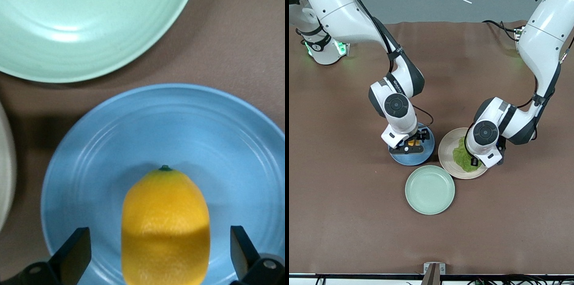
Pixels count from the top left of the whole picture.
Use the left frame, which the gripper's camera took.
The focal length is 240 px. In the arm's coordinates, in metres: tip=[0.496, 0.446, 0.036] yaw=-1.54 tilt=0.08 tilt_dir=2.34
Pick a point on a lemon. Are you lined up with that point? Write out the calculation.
Lemon: at (165, 228)
Where the gripper would land: (160, 230)
Offset right in the picture: about 0.006 m
Offset up in the picture: about 0.014 m
Picture right, in the arm's axes = (cos(yaw), sin(yaw)) = (cos(-1.54), sin(-1.54)) = (0.031, -1.000)
Picture up, in the arm's axes = (-sin(yaw), cos(yaw)) = (1.000, 0.031)
Move = offset right * picture right + offset up * picture up = 0.006 * (0.031, -1.000) + 0.014 * (1.000, 0.031) = (0.014, -0.006) m
Goal = tip + move = (0.496, 0.446) + (0.014, -0.006) = (0.510, 0.440) m
Length of the move = sqrt(0.014^2 + (-0.006)^2) = 0.015 m
Lined up (within 0.02 m)? 0.015 < 0.02, so yes
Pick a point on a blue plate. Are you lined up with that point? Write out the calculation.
Blue plate: at (266, 174)
Where the gripper would land: (160, 230)
Offset right in the picture: about 0.079 m
Offset up in the picture: about 0.033 m
Picture right, in the arm's axes = (cos(yaw), sin(yaw)) = (cos(-1.54), sin(-1.54)) = (0.031, -1.000)
Picture up, in the arm's axes = (-sin(yaw), cos(yaw)) = (1.000, 0.031)
Move = offset right * picture right + offset up * picture up = 0.079 * (0.031, -1.000) + 0.033 * (1.000, 0.031) = (0.035, -0.078) m
Goal = tip + move = (0.496, 0.446) + (0.035, -0.078) = (0.531, 0.368) m
Length of the move = sqrt(0.035^2 + (-0.078)^2) = 0.085 m
Lined up (within 0.02 m)? 0.085 >= 0.02, so no
